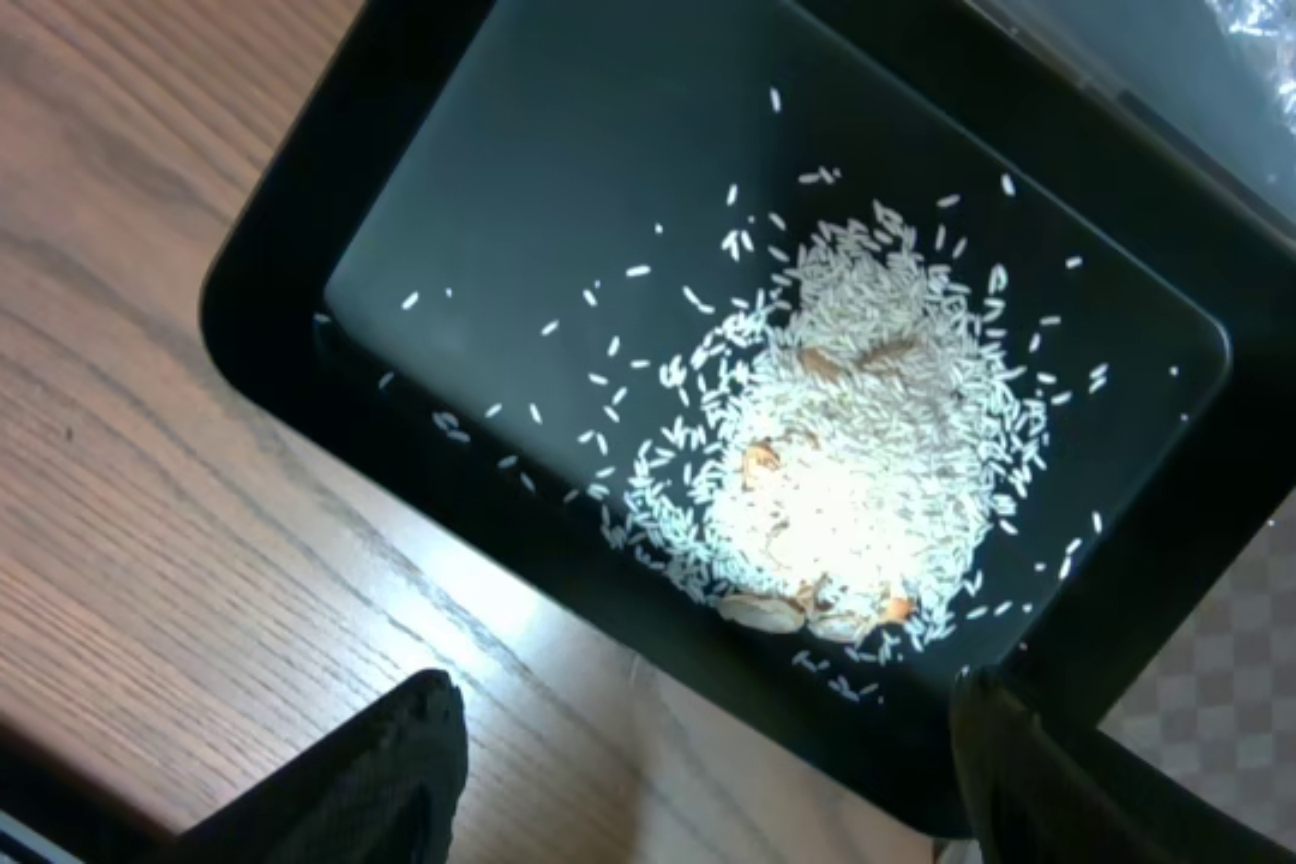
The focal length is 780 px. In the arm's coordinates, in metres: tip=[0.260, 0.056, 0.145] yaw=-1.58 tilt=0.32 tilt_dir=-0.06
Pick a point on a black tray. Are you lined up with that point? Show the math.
Black tray: at (596, 128)
Where the gripper would land: (689, 473)
Gap right in the picture ≈ -0.029 m
Gap up in the picture ≈ 0.105 m
Picture right, in the arm's axes = (cos(yaw), sin(yaw)) = (cos(-1.58), sin(-1.58)) = (-0.009, -1.000)
Picture up, in the arm's axes = (-sin(yaw), cos(yaw)) = (1.000, -0.009)
Move = gap right × picture right + gap up × picture up = -0.029 × (-0.009, -1.000) + 0.105 × (1.000, -0.009) = (0.105, 0.028) m
Target = tip + move = (0.260, 0.056) + (0.105, 0.028) = (0.365, 0.084) m
Distance to move = √(0.105² + 0.028²) = 0.109 m
Lined up (within 0.02 m)? 0.109 ≥ 0.02, so no
